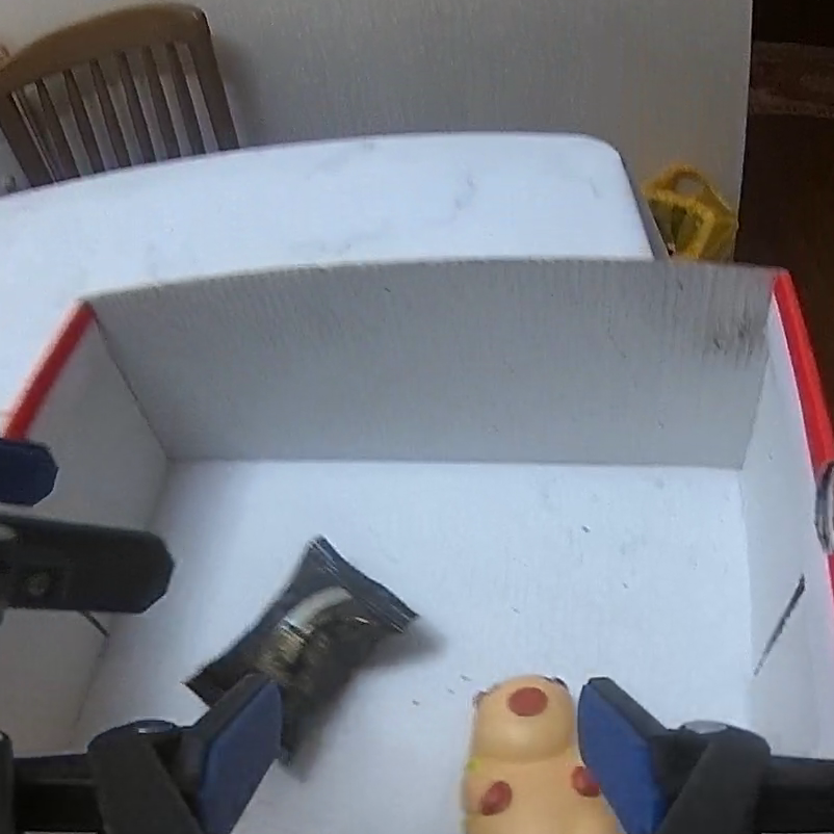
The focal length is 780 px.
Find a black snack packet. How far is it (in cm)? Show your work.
Pixel: (324, 625)
Edges: (262, 615), (343, 687)
Apparent size = √((343 − 262)² + (687 − 615)²) = 108 px
Actual size ≈ 3.9 cm
Depth = focal length × actual size / apparent size = 780 × 3.9 / 108 = 28.2 cm
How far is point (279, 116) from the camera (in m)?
1.189
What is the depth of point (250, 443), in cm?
35.1
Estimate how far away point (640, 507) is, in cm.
31.3
